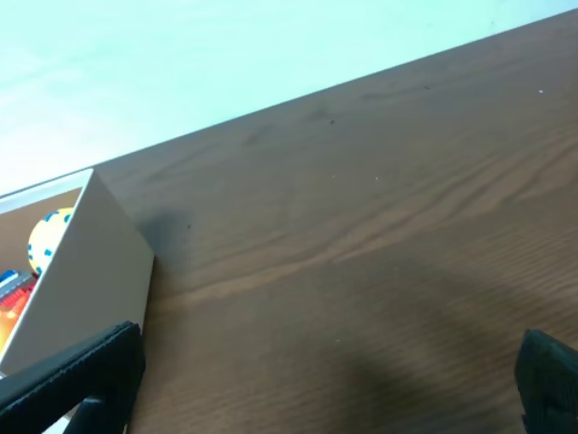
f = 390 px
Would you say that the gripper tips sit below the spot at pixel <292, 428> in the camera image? no
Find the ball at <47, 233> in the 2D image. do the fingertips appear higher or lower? lower
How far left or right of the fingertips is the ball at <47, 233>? left: 20.6 cm
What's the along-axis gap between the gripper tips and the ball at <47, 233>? 18.2 cm
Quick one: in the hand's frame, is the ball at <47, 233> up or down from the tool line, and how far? down: 6.0 cm
